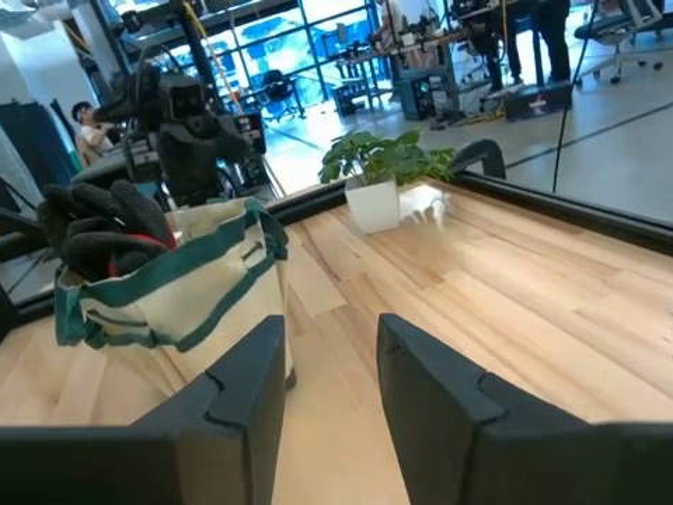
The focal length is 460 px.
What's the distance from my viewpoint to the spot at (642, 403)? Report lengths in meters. 0.28 m
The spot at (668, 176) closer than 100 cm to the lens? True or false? false
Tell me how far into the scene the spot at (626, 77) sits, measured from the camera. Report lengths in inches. 176 in
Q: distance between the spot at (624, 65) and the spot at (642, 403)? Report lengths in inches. 217 in
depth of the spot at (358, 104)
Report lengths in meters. 5.14 m
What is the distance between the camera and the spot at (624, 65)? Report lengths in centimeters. 473 cm
